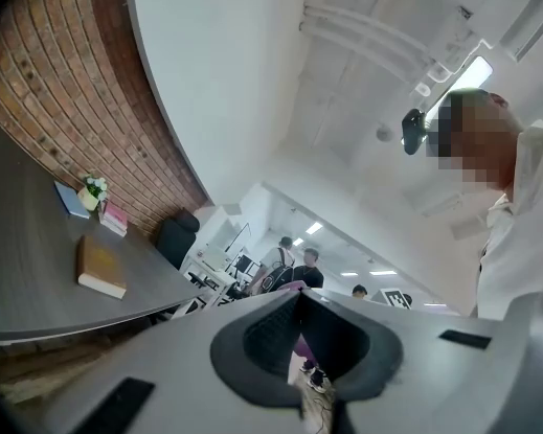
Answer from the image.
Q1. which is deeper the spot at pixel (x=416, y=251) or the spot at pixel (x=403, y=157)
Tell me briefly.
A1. The spot at pixel (x=416, y=251) is further away.

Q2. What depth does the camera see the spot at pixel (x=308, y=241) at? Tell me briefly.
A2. 5.31 meters, roughly.

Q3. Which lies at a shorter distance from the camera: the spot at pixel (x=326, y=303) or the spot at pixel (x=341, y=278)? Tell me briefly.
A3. It looks like the spot at pixel (x=326, y=303) is nearer.

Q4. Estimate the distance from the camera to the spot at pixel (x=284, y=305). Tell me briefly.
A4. The depth is 0.09 meters.

